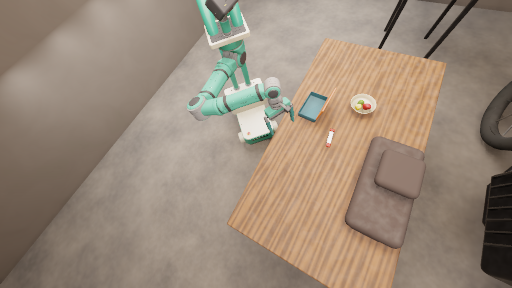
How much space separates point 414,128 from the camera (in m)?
1.257

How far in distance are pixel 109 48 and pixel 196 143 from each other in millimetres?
1436

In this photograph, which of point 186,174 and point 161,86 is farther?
point 161,86

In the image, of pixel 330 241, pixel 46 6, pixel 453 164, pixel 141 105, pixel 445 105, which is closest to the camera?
pixel 330 241

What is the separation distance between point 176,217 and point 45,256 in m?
1.588

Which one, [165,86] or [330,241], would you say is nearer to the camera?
[330,241]

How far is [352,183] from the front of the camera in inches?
46.51

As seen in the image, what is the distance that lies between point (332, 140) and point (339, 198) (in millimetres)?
399

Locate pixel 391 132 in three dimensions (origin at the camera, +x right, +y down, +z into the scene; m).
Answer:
(0.936, -0.079, 1.270)

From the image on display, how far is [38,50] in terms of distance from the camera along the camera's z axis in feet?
5.386

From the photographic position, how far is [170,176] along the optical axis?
7.385 feet

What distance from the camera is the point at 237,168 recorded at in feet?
7.090

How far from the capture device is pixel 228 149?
2274mm

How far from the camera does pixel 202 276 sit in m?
1.788

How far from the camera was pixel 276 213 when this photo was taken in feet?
3.872

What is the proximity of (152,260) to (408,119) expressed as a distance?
262.6cm

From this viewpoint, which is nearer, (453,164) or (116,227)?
(453,164)

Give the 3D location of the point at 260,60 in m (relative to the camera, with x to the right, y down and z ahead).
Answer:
(0.068, -1.256, 2.767)

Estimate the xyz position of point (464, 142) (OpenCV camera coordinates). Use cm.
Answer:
(215.3, -1.5, 189.9)

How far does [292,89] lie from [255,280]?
2201 millimetres

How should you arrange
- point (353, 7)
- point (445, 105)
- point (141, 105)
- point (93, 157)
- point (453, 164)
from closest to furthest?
point (453, 164) → point (445, 105) → point (93, 157) → point (141, 105) → point (353, 7)

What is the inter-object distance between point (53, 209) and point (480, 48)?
5608mm

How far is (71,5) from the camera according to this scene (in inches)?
67.39
